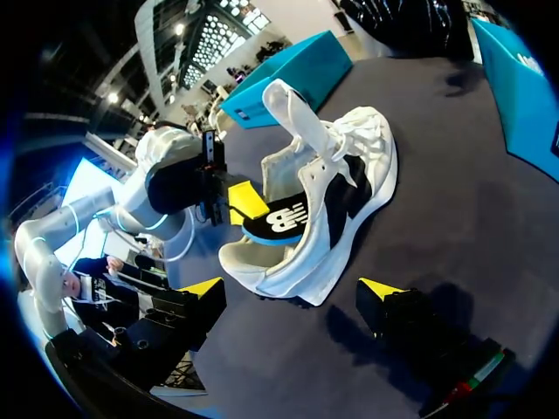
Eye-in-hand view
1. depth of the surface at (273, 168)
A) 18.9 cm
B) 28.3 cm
A) 18.9 cm
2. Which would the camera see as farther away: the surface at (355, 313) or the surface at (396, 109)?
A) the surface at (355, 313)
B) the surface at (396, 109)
B) the surface at (396, 109)
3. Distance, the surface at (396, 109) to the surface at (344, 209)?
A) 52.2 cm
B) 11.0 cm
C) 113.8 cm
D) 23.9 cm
D) 23.9 cm
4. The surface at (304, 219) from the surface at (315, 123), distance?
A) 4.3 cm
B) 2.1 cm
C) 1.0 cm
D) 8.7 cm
D) 8.7 cm
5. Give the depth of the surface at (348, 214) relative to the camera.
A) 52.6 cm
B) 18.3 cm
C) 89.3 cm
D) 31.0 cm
B) 18.3 cm
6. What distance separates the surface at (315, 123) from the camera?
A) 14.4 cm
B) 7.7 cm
A) 14.4 cm
